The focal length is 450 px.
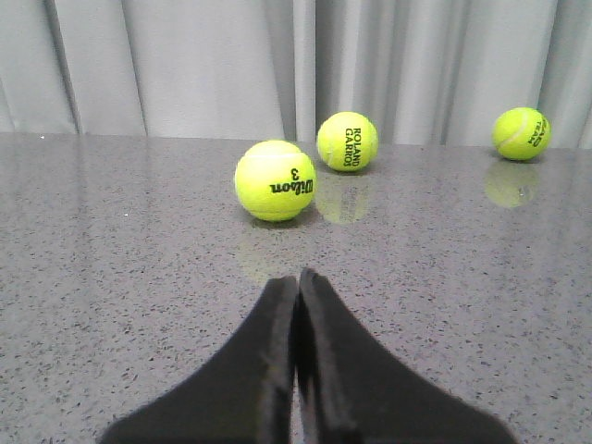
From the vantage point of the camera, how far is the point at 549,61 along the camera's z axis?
24.45 inches

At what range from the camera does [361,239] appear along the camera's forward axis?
359mm

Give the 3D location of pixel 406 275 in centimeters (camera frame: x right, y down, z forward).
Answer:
(7.4, 5.0, 30.8)

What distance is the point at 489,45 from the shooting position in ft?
1.995

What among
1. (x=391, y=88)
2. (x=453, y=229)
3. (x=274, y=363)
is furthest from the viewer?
(x=391, y=88)

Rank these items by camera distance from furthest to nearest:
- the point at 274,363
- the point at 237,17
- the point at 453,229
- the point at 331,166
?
1. the point at 237,17
2. the point at 331,166
3. the point at 453,229
4. the point at 274,363

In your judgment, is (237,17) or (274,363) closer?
(274,363)

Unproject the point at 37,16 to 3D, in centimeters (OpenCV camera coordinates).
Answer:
(-32.7, -23.3, 57.5)

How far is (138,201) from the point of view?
0.420m

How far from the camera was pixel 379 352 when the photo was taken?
8.0 centimetres

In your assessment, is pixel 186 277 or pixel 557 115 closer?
pixel 186 277

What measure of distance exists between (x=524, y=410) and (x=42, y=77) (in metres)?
0.650

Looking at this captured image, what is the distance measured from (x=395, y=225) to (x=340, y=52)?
31.3 cm

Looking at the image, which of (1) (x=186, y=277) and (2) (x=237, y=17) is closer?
(1) (x=186, y=277)

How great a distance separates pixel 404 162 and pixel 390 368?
50.7 cm

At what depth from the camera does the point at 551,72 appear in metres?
0.629

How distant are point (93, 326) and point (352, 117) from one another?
1.125ft

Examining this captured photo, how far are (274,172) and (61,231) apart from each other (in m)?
0.173

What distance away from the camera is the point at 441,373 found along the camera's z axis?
0.223 meters

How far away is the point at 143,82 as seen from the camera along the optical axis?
0.625 m

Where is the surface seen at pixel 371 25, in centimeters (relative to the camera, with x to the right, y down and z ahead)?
(9.6, -22.6, 58.6)

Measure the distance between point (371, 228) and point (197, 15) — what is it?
382 mm

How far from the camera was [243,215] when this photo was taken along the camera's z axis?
39.6 centimetres
